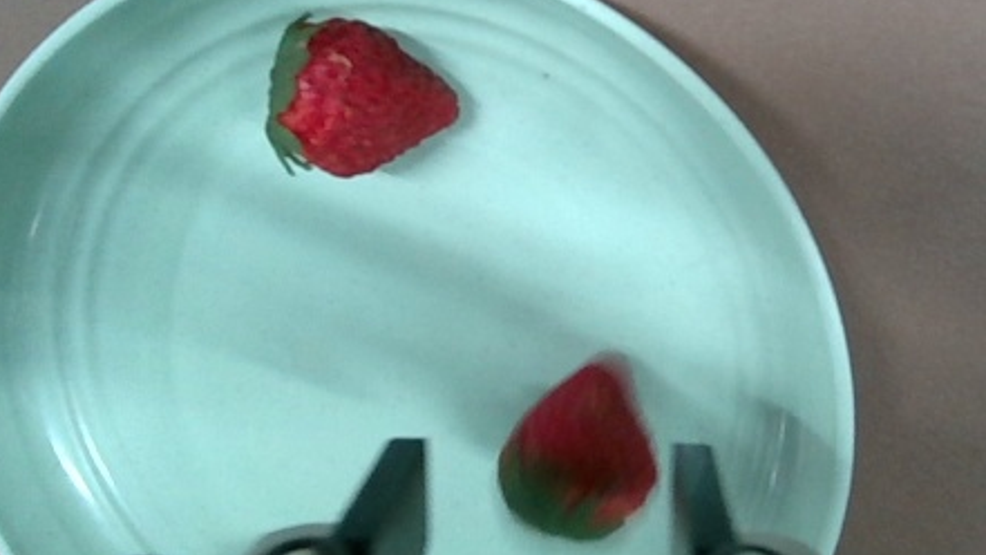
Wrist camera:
Input: What forward advance puts the fingertips level with the plate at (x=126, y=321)? A rough figure will do.
Output: approx. 0.04m
Input: According to the camera on the gripper, do we move up or down to point at the plate?
Output: up
Input: Please say if the plate is on the left or right of the tool.
Output: left
Input: How far does the strawberry lie from the point of view of this shot? A rough figure will do.
Output: approx. 0.18m
